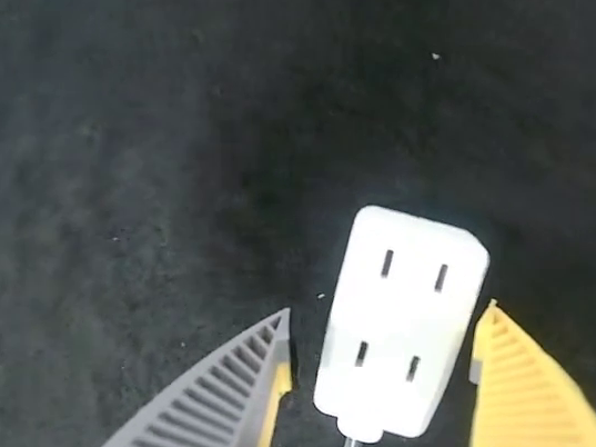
**The white connector located at (413,270) width (inches)?**
1.2 inches.

